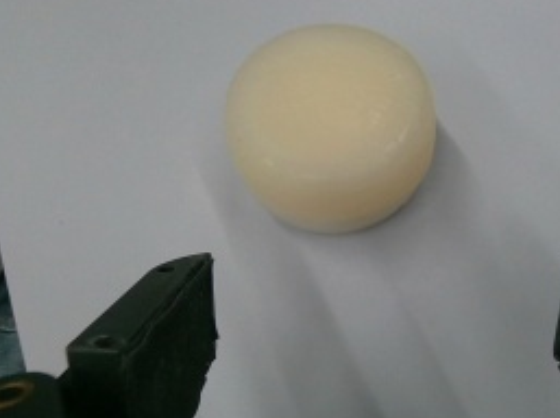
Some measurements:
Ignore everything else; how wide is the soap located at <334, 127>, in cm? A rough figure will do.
Roughly 6 centimetres.
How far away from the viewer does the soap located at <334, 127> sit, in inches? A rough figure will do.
Roughly 5 inches.
